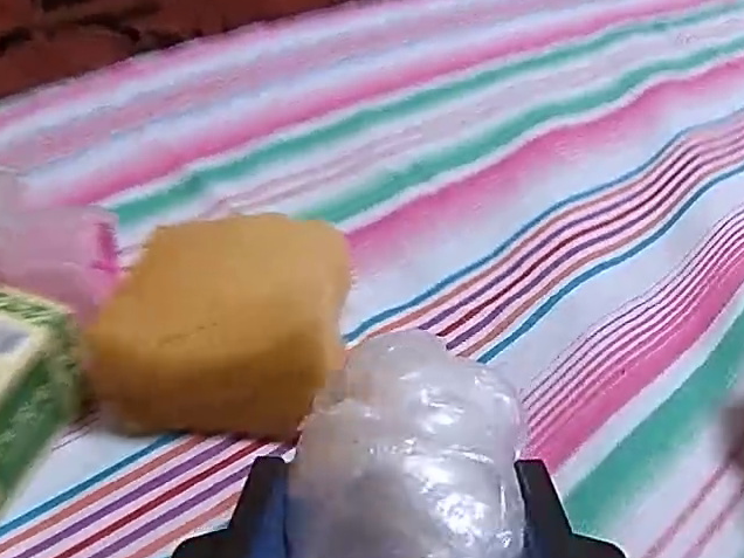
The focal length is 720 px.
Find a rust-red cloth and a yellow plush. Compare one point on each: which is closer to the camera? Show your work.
Rust-red cloth: at (39, 12), depth ≈ 43.2 cm
Yellow plush: at (221, 335), depth ≈ 15.9 cm
Depths: 15.9 < 43.2
Answer: yellow plush
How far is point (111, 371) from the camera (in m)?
0.155
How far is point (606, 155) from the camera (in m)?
0.297
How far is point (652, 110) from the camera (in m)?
0.335
